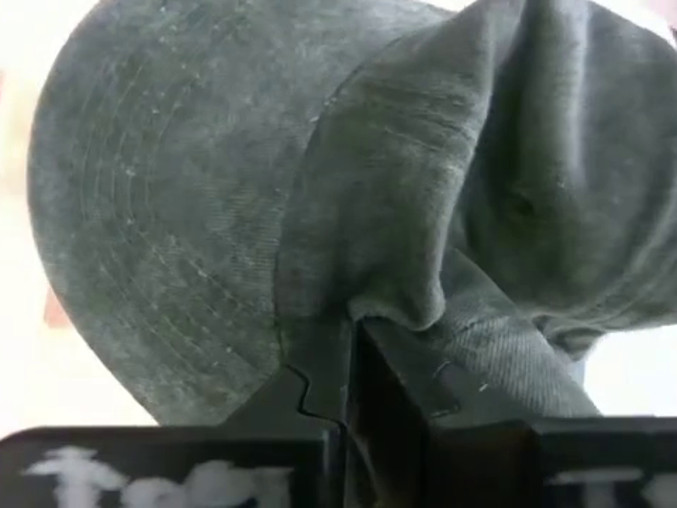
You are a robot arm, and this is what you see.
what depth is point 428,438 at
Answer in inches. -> 2.4in.
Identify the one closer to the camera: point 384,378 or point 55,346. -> Point 384,378.
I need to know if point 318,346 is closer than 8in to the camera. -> Yes.
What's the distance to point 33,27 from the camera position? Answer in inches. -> 8.7in.
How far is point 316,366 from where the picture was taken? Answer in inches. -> 2.9in.
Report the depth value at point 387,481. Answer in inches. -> 3.2in.
